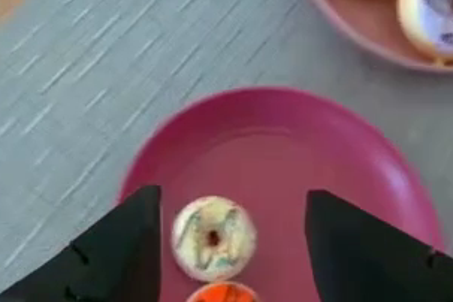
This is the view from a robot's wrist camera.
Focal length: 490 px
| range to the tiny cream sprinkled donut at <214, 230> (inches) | 11 |
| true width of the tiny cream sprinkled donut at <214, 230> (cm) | 5 |
